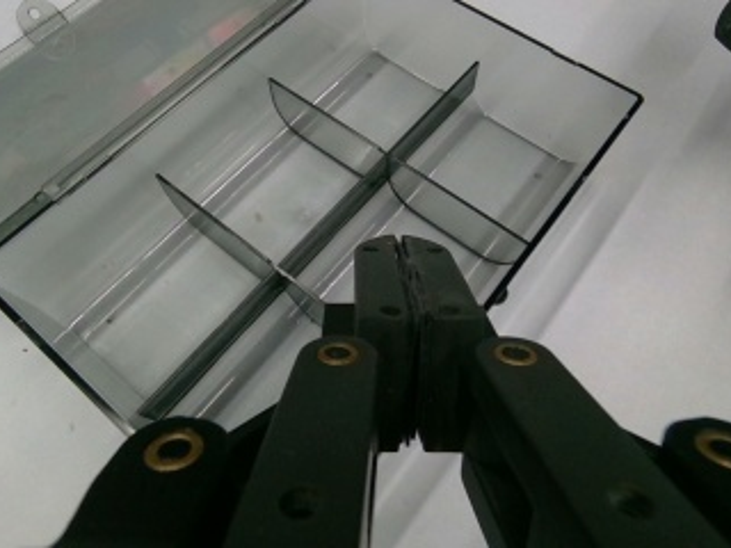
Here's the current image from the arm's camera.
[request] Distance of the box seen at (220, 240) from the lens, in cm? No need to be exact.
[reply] 18 cm
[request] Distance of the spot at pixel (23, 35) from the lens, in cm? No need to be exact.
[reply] 24 cm
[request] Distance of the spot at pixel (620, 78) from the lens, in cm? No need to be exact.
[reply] 23 cm
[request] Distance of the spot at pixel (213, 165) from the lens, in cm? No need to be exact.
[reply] 21 cm
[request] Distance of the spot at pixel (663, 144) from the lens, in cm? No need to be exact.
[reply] 22 cm
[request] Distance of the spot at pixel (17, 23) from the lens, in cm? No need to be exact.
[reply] 24 cm
